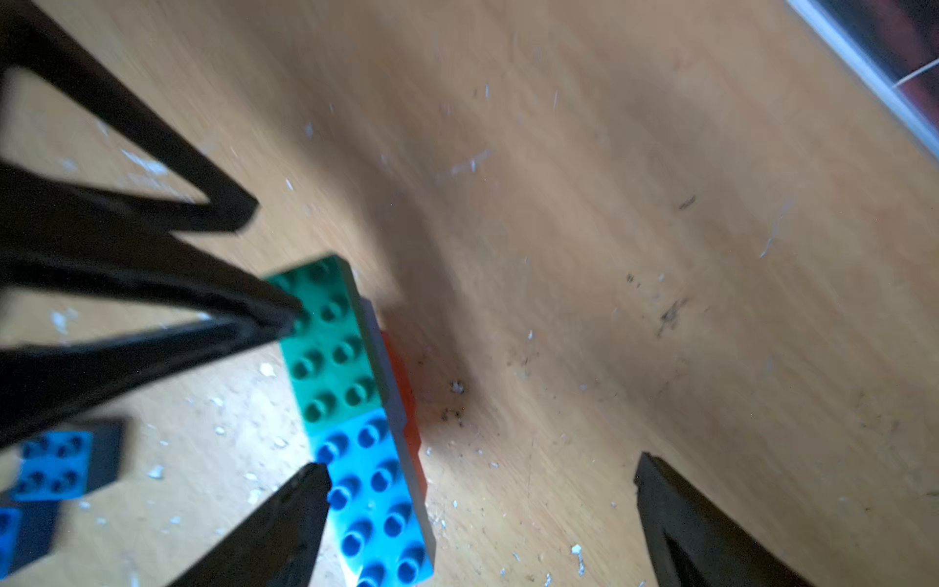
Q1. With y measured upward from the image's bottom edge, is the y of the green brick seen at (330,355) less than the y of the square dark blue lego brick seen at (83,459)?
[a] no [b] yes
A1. a

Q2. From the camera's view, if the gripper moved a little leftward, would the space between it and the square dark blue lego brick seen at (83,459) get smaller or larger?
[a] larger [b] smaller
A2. b

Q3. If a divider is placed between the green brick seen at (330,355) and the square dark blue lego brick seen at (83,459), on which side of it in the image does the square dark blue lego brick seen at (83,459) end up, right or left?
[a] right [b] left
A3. b

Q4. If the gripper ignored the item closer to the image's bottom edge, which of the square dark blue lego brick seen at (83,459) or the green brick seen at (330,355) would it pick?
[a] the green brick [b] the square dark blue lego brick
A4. a

